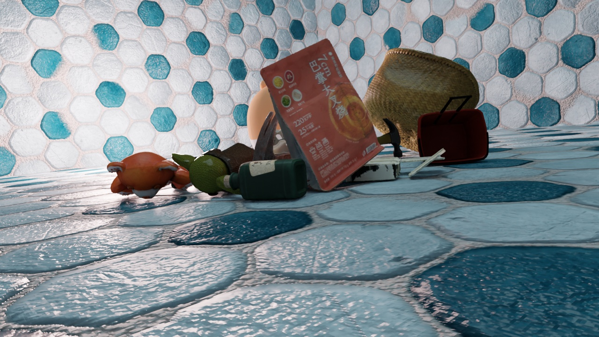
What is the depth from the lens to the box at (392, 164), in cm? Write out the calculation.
Edge pixels: (346, 181), (445, 149)
Actual span across the line of sight: about 19.9 cm
Span in pixels = sqrt((445 - 346)^2 + (181 - 149)^2) = 104 px
Focal length: about 430 px
Depth = focal length * actual span / span in pixels = 430 * 19.9 / 104 = 82.3 cm
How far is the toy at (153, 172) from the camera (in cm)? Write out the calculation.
Edge pixels: (112, 192), (185, 169)
Actual span across the line of sight: about 15.2 cm
Span in pixels = sqrt((185 - 112)^2 + (192 - 169)^2) = 77 px
Depth = focal length * actual span / span in pixels = 430 * 15.2 / 77 = 84.9 cm
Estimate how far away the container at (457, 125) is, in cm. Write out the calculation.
Edge pixels: (417, 132), (488, 132)
Actual span across the line of sight: about 15.5 cm
Span in pixels = 488 - 417 = 71 px
Depth = focal length * actual span / span in pixels = 430 * 15.5 / 71 = 93.9 cm
